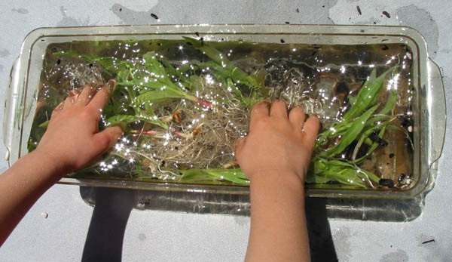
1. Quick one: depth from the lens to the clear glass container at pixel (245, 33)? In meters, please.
0.470 m.
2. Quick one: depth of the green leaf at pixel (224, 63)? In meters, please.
0.469 m.
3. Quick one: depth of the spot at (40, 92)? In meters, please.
0.488 m.
